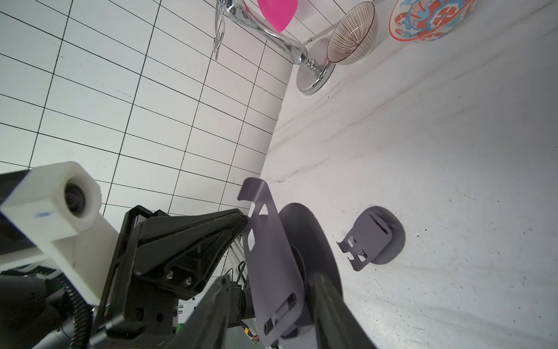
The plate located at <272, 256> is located 28 mm from the end effector's fingertips.
